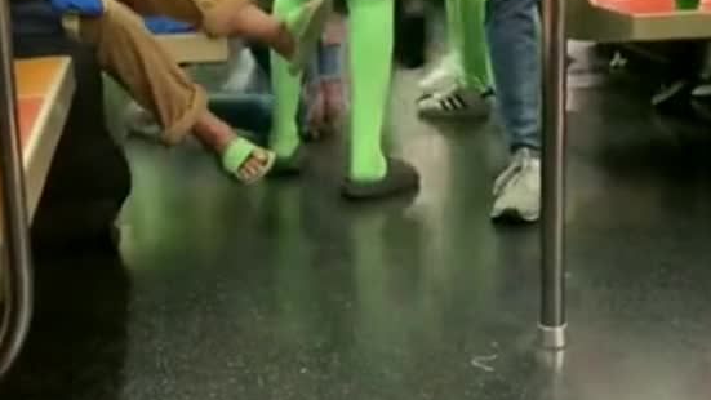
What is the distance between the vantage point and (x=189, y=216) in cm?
263

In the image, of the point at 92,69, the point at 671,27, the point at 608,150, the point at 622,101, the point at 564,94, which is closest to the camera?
the point at 564,94

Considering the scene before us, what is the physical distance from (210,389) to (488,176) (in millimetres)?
1206

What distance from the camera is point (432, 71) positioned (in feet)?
12.9

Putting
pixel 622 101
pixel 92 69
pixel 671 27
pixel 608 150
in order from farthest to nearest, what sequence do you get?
pixel 622 101, pixel 608 150, pixel 671 27, pixel 92 69

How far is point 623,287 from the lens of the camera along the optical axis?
6.92ft

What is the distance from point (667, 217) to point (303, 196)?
701 mm

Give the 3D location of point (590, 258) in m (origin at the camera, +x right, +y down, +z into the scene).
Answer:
(0.37, 0.09, 2.26)

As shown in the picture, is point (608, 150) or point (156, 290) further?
point (608, 150)

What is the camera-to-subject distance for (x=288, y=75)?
115 inches

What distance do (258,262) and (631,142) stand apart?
1.15 meters

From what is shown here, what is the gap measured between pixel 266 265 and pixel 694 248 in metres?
0.69

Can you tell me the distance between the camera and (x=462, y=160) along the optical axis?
3.00 m

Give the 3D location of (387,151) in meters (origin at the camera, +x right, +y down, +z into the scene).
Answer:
(0.07, -0.10, 3.08)

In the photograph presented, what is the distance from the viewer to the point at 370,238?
2440 millimetres

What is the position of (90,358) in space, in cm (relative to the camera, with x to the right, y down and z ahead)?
(-35, 21, 189)

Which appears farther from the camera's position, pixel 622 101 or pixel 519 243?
pixel 622 101

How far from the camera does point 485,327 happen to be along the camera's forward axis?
1957 mm

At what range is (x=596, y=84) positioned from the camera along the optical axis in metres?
3.82

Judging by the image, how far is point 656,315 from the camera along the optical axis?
1.98 metres

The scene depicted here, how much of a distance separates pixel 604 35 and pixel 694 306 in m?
0.76

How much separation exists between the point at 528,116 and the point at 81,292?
89cm

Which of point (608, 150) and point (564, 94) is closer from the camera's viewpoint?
point (564, 94)
